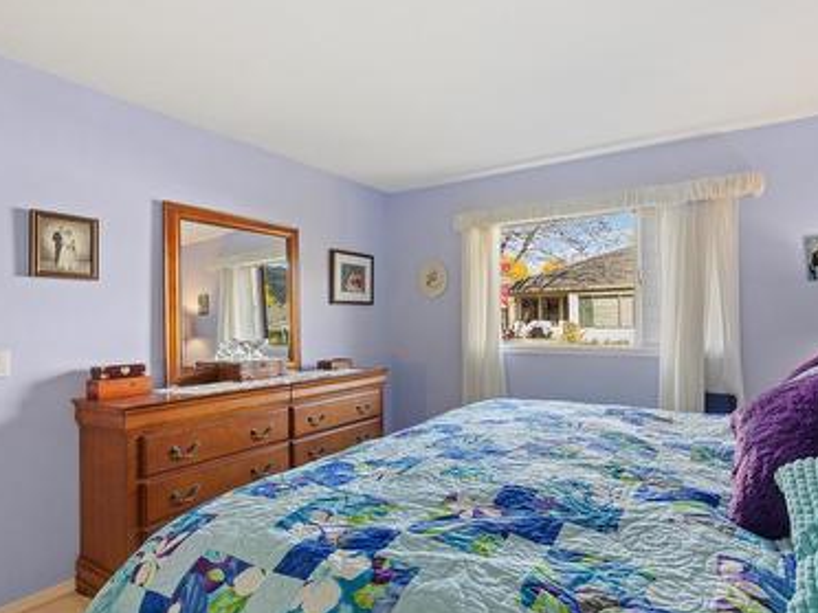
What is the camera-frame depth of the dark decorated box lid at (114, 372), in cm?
239.3
